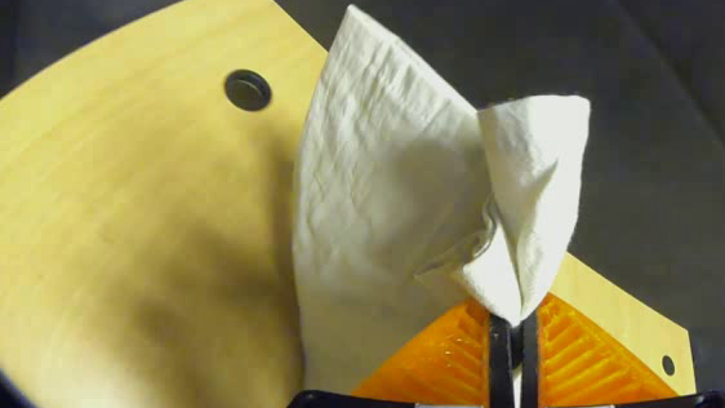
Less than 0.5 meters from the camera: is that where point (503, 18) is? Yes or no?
yes
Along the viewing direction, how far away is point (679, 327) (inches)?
That's 27.7 inches.
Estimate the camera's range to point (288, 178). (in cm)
Approximately 44.4 centimeters.
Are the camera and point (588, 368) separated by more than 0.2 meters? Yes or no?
no
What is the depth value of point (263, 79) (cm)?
About 46.8 centimeters.
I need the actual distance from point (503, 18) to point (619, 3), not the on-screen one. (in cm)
My estimate is 12.0 centimeters.
